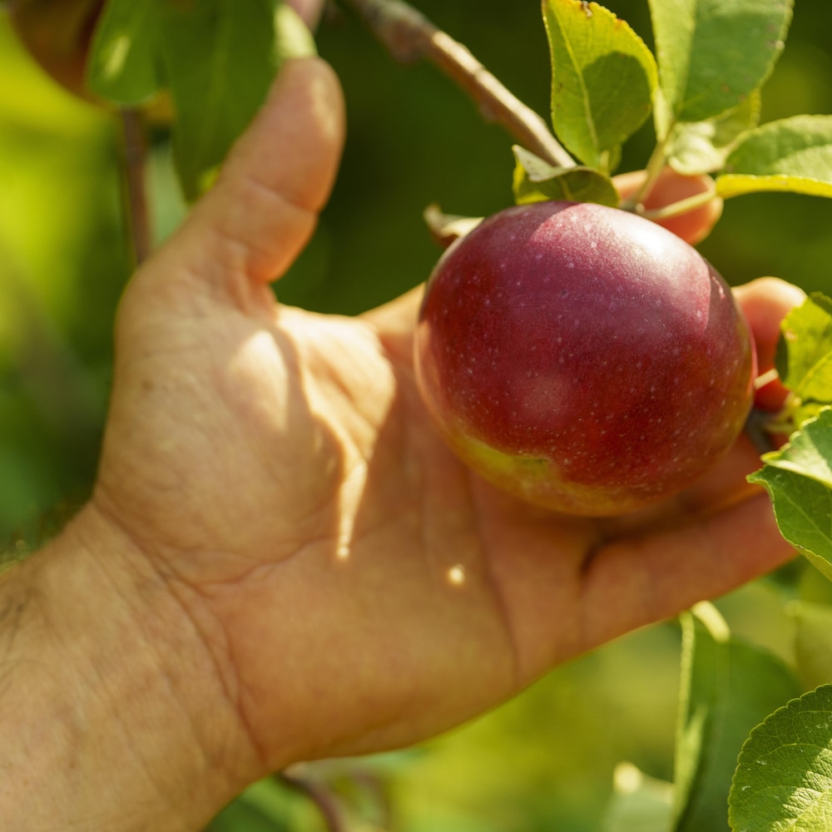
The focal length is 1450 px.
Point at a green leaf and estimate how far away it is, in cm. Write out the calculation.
Pixel: (559, 182)
Edges: (514, 173), (618, 195)
Apparent size = √((618 − 514)² + (195 − 173)²) = 106 px
Physical size ≈ 2.4 cm
Distance = focal length × physical size / apparent size = 1450 × 2.4 / 106 = 32.8 cm
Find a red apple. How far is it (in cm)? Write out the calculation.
Pixel: (582, 357)
Edges: (425, 292), (742, 424)
Apparent size = √((742 − 425)² + (424 − 292)²) = 343 px
Physical size ≈ 7.5 cm
Distance = focal length × physical size / apparent size = 1450 × 7.5 / 343 = 31.7 cm
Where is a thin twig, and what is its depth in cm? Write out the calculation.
Pixel: (136, 181)
Edges: (131, 108), (141, 261)
Apparent size = √((141 − 131)² + (261 − 108)²) = 153 px
Physical size ≈ 4.4 cm
Distance = focal length × physical size / apparent size = 1450 × 4.4 / 153 = 41.7 cm
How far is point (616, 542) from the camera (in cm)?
39.7
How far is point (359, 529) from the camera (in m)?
0.38
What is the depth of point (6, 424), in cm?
50.6
